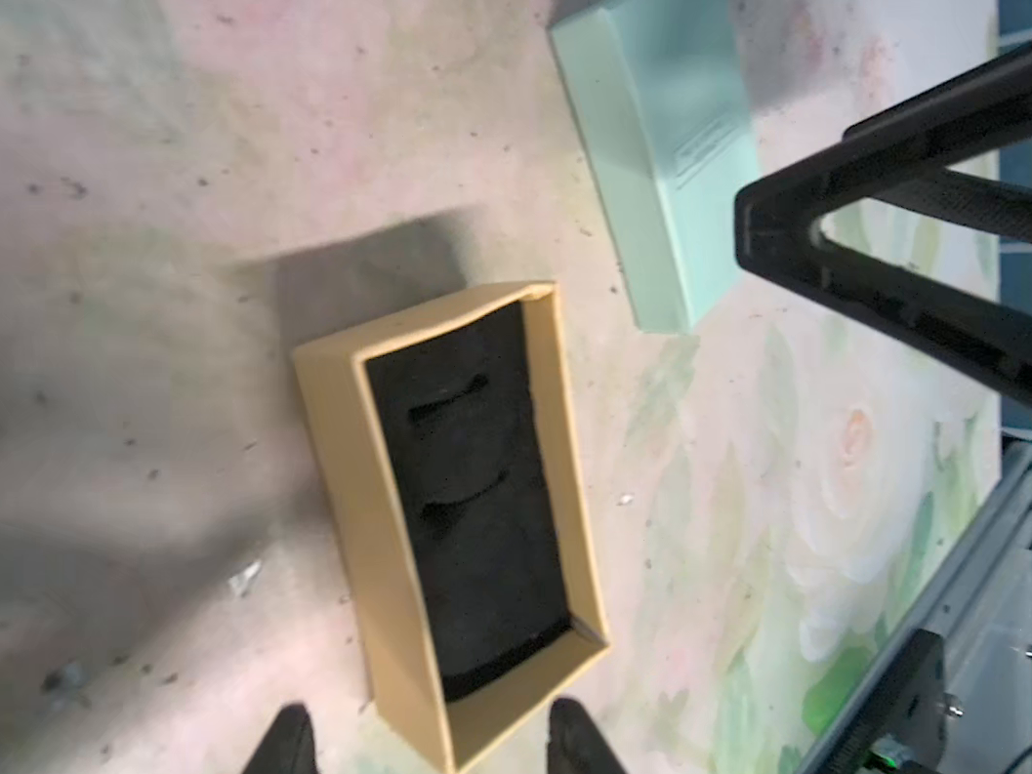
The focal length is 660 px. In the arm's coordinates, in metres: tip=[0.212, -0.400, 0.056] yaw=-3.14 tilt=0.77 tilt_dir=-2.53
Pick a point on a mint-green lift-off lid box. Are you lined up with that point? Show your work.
Mint-green lift-off lid box: pixel (642, 50)
Going straight down, the gripper lands at: (305, 612)
Offset right in the image ≈ 0.076 m
Offset up in the image ≈ 0.108 m
Image right, in the arm's axes = (cos(yaw), sin(yaw)) = (cos(-3.14), sin(-3.14)) = (-1.000, -0.002)
Image up, in the arm's axes = (-sin(yaw), cos(yaw)) = (0.002, -1.000)
Move = offset right · image right + offset up · image up = 0.076 · (-1.000, -0.002) + 0.108 · (0.002, -1.000) = (-0.076, -0.108) m
Target = tip + move = (0.212, -0.400) + (-0.076, -0.108) = (0.136, -0.508) m
Distance to move = √((-0.076)² + (-0.108)²) = 0.132 m
Lined up (within 0.02 m)? 0.132 ≥ 0.02, so no
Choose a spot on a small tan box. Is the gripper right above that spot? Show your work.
Small tan box: pixel (434, 721)
Going straight down, the gripper lands at: (305, 612)
Offset right in the image ≈ 0.014 m
Offset up in the image ≈ -0.015 m
Image right, in the arm's axes = (cos(yaw), sin(yaw)) = (cos(-3.14), sin(-3.14)) = (-1.000, -0.002)
Image up, in the arm's axes = (-sin(yaw), cos(yaw)) = (0.002, -1.000)
Move = offset right · image right + offset up · image up = 0.014 · (-1.000, -0.002) + (-0.015) · (0.002, -1.000) = (-0.014, 0.015) m
Target = tip + move = (0.212, -0.400) + (-0.014, 0.015) = (0.198, -0.385) m
Distance to move = √((-0.014)² + 0.015²) = 0.021 m
Lined up (within 0.02 m)? 0.021 ≥ 0.02, so no
